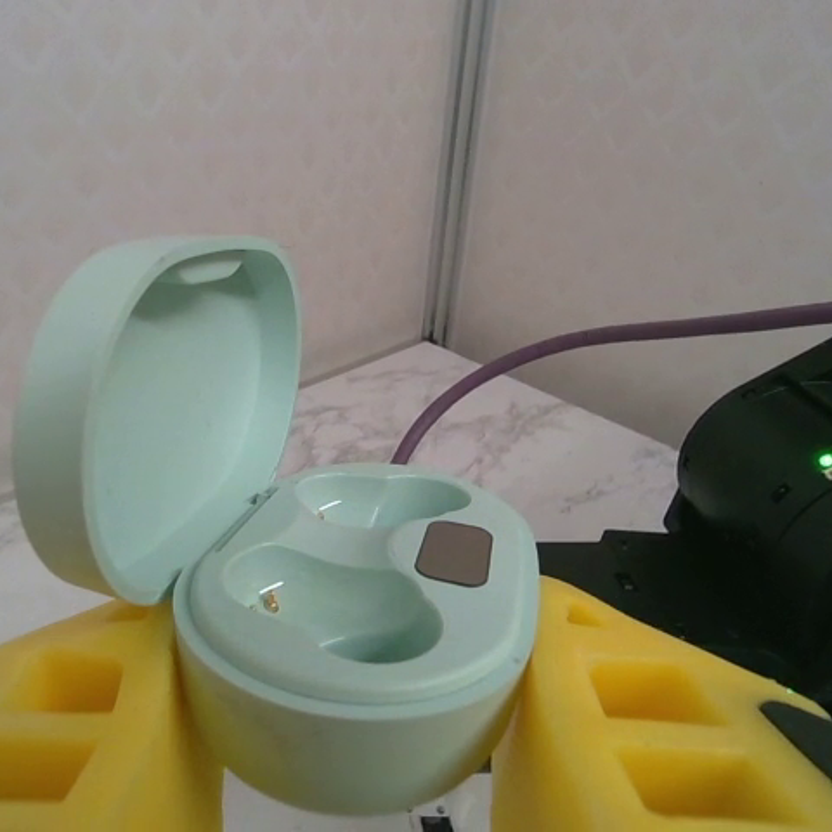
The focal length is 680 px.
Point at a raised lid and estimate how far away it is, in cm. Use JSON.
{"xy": [155, 408], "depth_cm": 8.5}
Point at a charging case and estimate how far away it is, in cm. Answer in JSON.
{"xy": [338, 607], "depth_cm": 7.7}
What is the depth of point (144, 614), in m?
0.074
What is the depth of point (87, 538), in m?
0.060
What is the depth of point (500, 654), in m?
0.064
